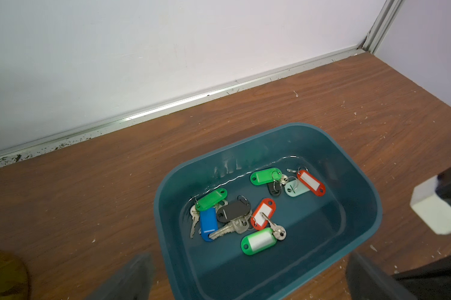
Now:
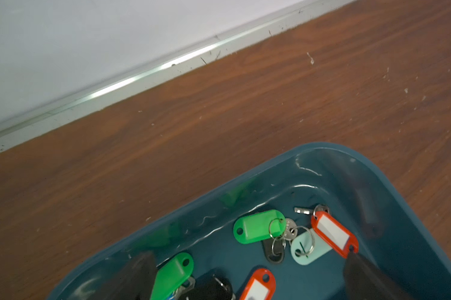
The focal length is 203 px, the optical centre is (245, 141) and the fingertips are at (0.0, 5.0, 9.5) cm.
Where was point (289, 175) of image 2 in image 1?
[283, 148]
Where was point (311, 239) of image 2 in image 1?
[297, 183]
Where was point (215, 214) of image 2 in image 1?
[239, 166]
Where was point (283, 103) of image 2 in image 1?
[279, 116]
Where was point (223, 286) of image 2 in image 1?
[245, 203]
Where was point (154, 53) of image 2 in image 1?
[198, 87]
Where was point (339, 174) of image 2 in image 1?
[311, 146]
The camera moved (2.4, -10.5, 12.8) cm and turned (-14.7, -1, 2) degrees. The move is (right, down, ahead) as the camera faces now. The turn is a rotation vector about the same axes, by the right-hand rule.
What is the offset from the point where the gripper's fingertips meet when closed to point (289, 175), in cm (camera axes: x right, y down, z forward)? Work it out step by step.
Same point in image 1: (283, 148)
Lens distortion: small
Without the rotation = (283, 148) rotated by (14.7, 1, -2) degrees = (287, 94)
Parallax in y = 94 - 175 = -81 px
Pixels from centre = 94 - 141 = -47 px
Depth = (focal length * move down - pixels from centre * move ahead) / parallax = (203 * (-10.5) - (-47) * 12.8) / (-81) = (-2131.5 - (-601.6)) / (-81) = -1529.9 / (-81) = 18.9 cm
Right of the camera ~ 4.1 cm
Down from the camera ~ 3.0 cm
From the fingertips = (right, down, depth) - fingertips = (4.1, 3.0, 18.9) - (0.0, 5.0, 9.5) = (4.1, -2.0, 9.4) cm
Between the fingers? no
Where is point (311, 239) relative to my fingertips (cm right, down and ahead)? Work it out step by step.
Same point in image 1: (297, 183)
Lens distortion: small
Without the rotation = (297, 183) rotated by (14.7, 1, -2) degrees = (300, 129)
Parallax in y = 129 - 239 = -110 px
Pixels from centre = 129 - 141 = -12 px
Depth = (focal length * move down - pixels from centre * move ahead) / parallax = (203 * (-10.5) - (-12) * 12.8) / (-110) = (-2131.5 - (-153.6)) / (-110) = -1977.9 / (-110) = 18.0 cm
Right of the camera ~ 5.9 cm
Down from the camera ~ 8.1 cm
From the fingertips = (right, down, depth) - fingertips = (5.9, 8.1, 18.0) - (0.0, 5.0, 9.5) = (5.9, 3.1, 8.5) cm
Between the fingers? no
